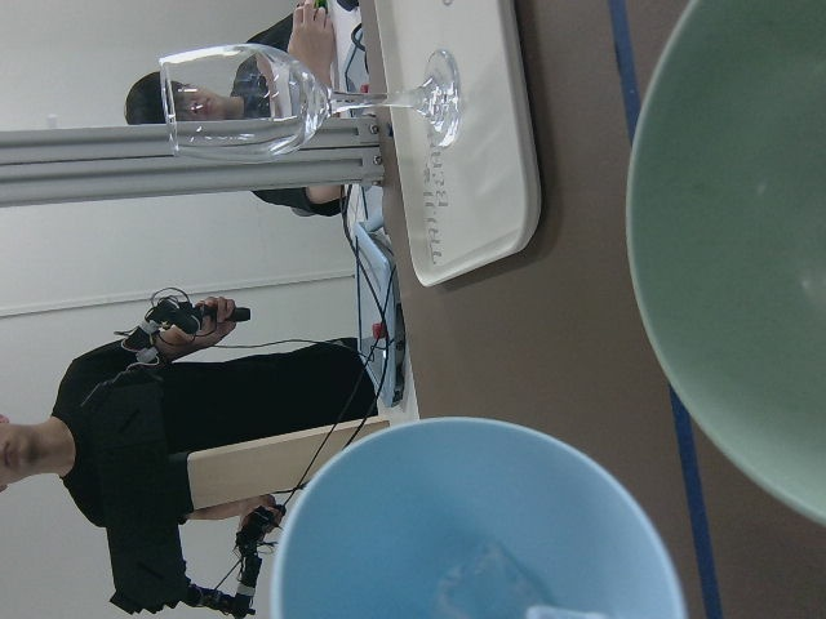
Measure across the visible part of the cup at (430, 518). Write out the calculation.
True size ≈ 9.0 cm
Edge pixels: (288, 518), (648, 518)
Apparent size = 648 - 288 = 360 px
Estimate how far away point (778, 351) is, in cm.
17.1
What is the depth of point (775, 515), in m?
0.216
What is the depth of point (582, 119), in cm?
29.4
